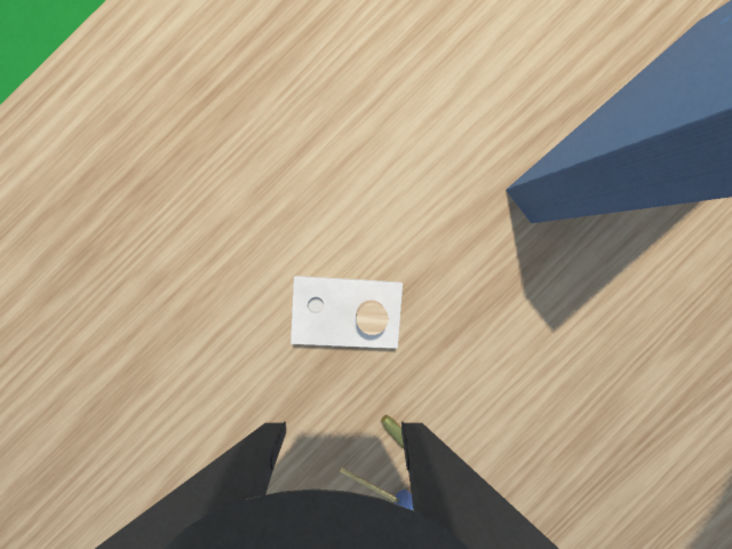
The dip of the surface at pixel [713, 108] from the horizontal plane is 89 deg.
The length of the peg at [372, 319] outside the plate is 15 mm.
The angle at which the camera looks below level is 83 deg.
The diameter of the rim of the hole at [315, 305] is 13 mm.
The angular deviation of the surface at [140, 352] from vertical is 90 deg.
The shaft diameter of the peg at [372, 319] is 24 mm.
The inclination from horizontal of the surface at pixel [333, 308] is 0 deg.
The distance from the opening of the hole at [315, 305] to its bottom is 6 mm.
